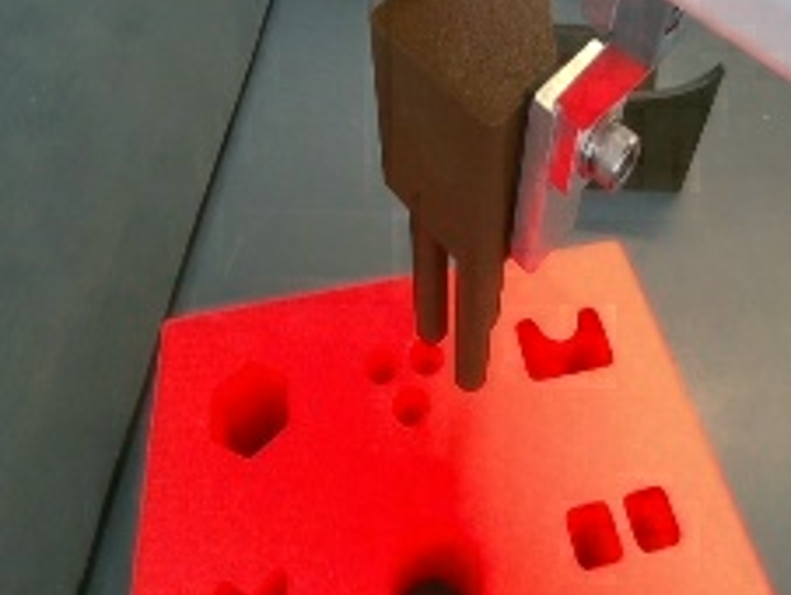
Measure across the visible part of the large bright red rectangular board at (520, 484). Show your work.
True span ~ 23.0 cm
Edges: (148, 484), (722, 484)
Span in the image = 722 - 148 = 574 px
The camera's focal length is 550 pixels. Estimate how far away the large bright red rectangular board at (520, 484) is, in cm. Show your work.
Depth = focal length * true span / span in the image = 550 * 23.0 / 574 = 22.0 cm
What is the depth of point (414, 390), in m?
0.241
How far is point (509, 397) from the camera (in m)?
0.239
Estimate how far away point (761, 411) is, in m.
0.297
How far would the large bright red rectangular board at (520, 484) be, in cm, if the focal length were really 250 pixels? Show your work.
Depth = focal length * true span / span in the image = 250 * 23.0 / 574 = 10.0 cm
